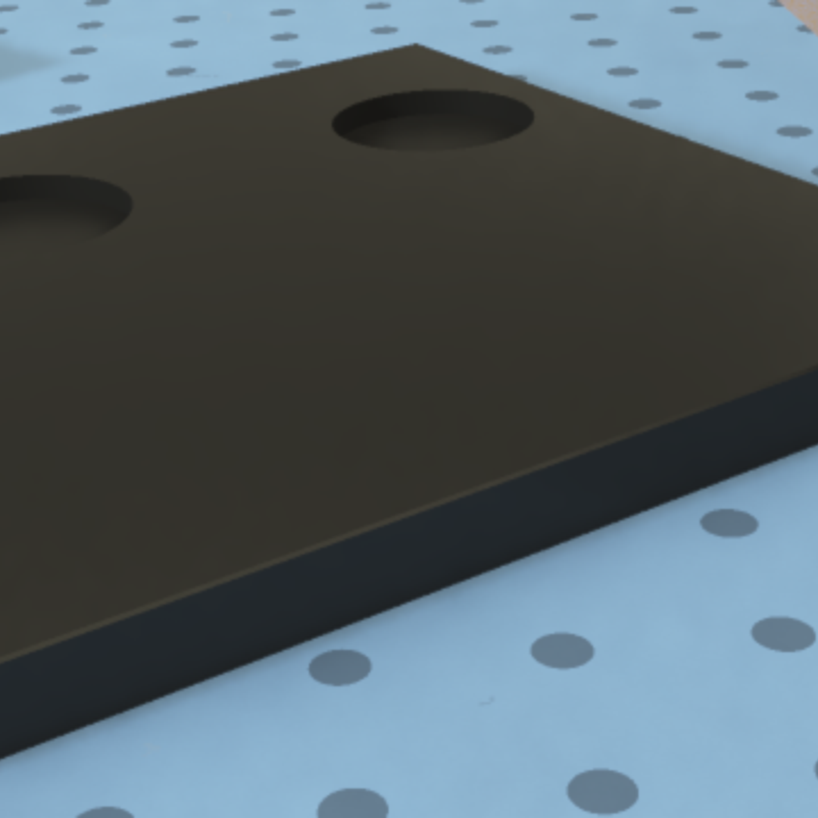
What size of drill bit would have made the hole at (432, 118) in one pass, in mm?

Roughly 45 mm

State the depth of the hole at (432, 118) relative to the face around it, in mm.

Roughly 6 mm

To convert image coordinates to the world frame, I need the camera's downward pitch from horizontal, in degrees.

Roughly 26°

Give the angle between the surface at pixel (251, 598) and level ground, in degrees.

Roughly 90°

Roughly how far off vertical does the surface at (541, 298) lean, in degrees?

Roughly 90°

